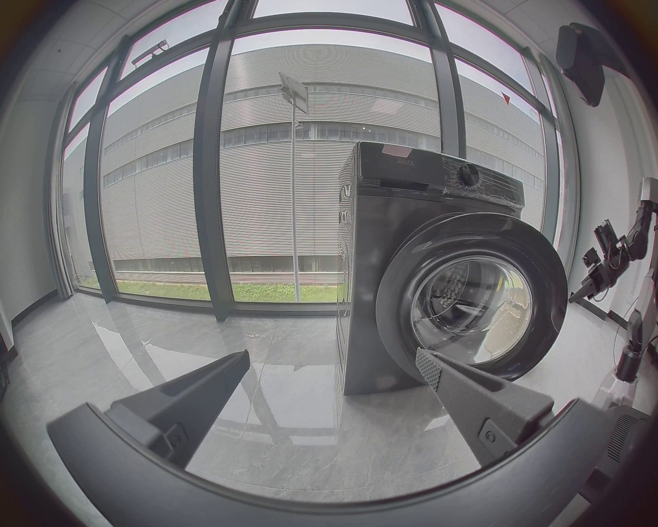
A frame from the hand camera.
I need to know if the spot at pixel (420, 263) is closer than 0.61 m to the camera. Reply YES or NO. YES
I need to know if the spot at pixel (207, 222) is closer than 0.7 m to the camera. Reply YES or NO. NO
I need to know if the spot at pixel (246, 407) is closer than 0.35 m to the camera. Reply YES or NO. NO
I need to know if the spot at pixel (192, 245) is closer than 0.5 m to the camera. Reply YES or NO. NO
I need to know if the spot at pixel (390, 107) is closer than 2 m to the camera. Reply YES or NO. YES
